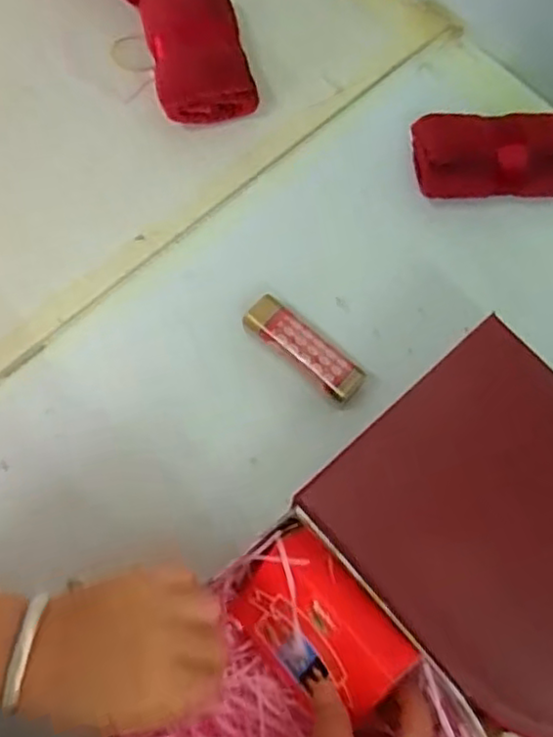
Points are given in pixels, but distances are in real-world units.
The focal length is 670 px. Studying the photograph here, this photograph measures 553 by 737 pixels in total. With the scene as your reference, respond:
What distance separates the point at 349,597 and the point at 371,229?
30.8 centimetres

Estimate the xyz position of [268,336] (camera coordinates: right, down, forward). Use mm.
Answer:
(-6, -24, 515)

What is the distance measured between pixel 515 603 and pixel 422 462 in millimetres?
95

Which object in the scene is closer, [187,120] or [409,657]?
[409,657]

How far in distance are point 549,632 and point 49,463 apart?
1.176 feet

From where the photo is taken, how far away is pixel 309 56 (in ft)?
2.050

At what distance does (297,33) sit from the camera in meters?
0.641

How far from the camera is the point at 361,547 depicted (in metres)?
0.412

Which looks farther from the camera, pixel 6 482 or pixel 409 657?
pixel 6 482

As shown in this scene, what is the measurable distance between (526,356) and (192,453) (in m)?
0.254

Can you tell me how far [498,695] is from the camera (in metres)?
0.383

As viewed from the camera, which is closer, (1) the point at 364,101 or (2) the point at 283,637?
(2) the point at 283,637

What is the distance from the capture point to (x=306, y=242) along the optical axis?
57.2 centimetres

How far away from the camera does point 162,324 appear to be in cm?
55.4

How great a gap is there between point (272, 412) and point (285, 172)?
0.719 feet

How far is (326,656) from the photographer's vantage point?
1.325 ft

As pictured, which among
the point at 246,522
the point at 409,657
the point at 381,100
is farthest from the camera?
the point at 381,100

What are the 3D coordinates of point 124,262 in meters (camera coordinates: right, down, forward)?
(-0.129, -0.090, 0.573)

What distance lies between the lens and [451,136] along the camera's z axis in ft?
1.806

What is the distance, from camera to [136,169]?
60.2 cm

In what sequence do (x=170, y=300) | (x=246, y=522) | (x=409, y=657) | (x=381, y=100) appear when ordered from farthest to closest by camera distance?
(x=381, y=100) > (x=170, y=300) > (x=246, y=522) > (x=409, y=657)

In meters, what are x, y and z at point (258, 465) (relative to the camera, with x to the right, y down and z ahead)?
(-0.014, 0.074, 0.517)

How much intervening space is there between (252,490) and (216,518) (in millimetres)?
34
